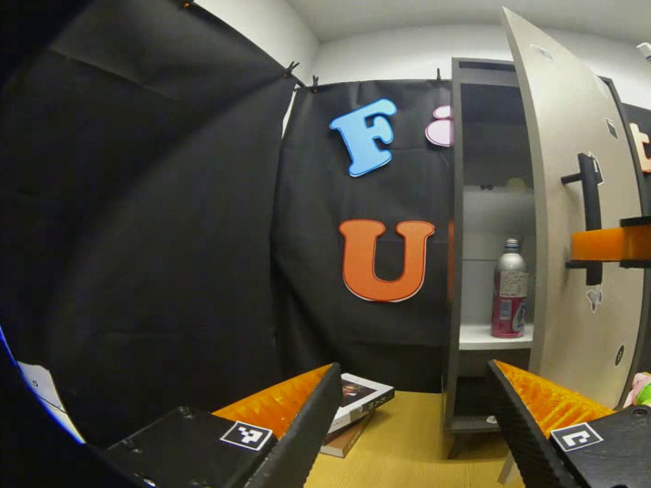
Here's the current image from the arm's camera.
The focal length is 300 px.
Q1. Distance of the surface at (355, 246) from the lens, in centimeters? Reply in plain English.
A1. The surface at (355, 246) is at a depth of 94.0 cm.

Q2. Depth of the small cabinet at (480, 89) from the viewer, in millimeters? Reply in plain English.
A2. Seen from the camera, the small cabinet at (480, 89) lies at a depth of 472 mm.

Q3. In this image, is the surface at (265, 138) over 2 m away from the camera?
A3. no

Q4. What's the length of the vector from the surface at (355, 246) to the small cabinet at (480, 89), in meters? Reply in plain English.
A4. The real-world distance between the surface at (355, 246) and the small cabinet at (480, 89) is approximately 0.640 m.

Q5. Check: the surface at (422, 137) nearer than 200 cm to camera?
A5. yes

